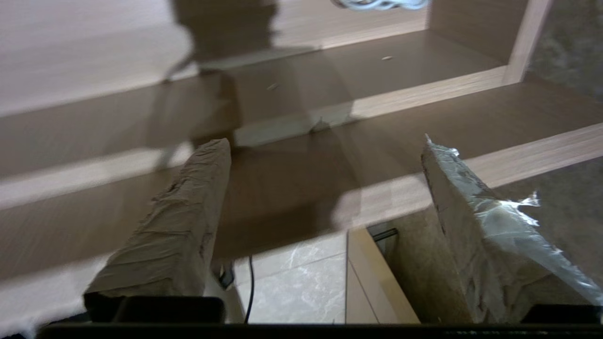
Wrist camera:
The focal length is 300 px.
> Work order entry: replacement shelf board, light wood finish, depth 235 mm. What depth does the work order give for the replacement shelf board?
The work order gives a depth of 235 mm.
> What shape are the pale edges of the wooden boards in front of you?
They are long, straight, narrow strips.
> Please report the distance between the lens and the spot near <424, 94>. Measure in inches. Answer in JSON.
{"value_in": 8.8}
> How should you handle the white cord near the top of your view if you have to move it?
Grip it gently and lift it slowly so that it doesn't snag or get pulled tight.
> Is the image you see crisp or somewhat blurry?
Somewhat blurry
